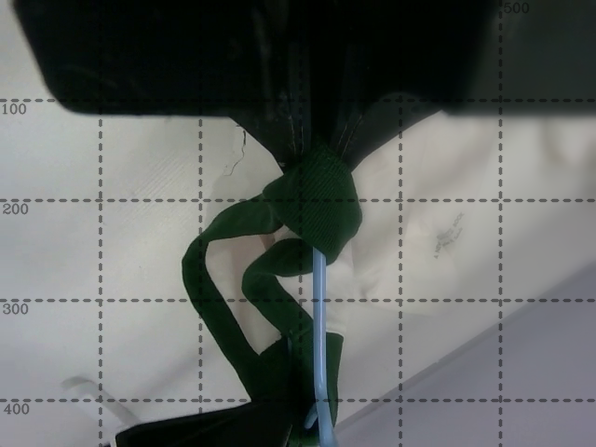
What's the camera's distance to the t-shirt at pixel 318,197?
about 10.9 cm
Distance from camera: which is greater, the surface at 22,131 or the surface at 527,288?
the surface at 527,288
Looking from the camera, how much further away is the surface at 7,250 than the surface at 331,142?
about 33.0 cm
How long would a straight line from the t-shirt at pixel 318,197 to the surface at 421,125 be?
about 35.1 cm
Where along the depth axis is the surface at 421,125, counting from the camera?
about 41.7 cm
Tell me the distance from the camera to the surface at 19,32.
about 35.0 cm
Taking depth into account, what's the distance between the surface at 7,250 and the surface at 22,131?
about 15.0 cm
